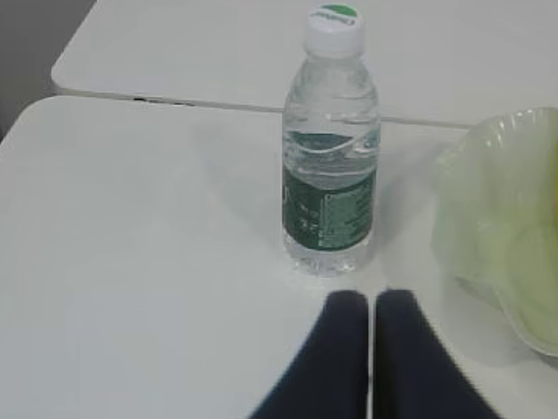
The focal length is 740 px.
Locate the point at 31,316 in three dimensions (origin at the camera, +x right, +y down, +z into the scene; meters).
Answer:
(-0.145, 0.062, 0.469)

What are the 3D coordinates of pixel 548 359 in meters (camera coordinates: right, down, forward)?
(0.158, 0.088, 0.435)

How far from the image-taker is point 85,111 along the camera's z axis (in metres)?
0.611

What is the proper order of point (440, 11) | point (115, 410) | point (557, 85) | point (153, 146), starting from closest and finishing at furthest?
point (115, 410), point (153, 146), point (557, 85), point (440, 11)

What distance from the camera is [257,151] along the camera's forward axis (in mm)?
573

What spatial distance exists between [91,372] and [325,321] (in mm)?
358

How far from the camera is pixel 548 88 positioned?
0.633 meters

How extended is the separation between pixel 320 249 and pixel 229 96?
215 millimetres

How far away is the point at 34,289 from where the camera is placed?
0.484 meters

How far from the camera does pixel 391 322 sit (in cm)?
10.4

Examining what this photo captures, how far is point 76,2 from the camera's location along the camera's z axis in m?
1.271

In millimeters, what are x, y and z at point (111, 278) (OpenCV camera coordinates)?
(-104, 42, 488)

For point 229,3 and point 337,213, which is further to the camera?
point 229,3

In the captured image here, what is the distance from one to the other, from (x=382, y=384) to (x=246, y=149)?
48.2 centimetres

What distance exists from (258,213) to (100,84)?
207 millimetres

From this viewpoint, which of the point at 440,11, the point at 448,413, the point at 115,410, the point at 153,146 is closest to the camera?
the point at 448,413

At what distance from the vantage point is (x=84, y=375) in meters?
0.439

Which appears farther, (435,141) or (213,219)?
(435,141)

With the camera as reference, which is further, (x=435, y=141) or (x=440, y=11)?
(x=440, y=11)

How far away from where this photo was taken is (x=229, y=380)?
0.433 meters

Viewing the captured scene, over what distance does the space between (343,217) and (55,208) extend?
21.1 centimetres

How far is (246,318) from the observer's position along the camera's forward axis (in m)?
0.462

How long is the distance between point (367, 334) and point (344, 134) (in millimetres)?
309
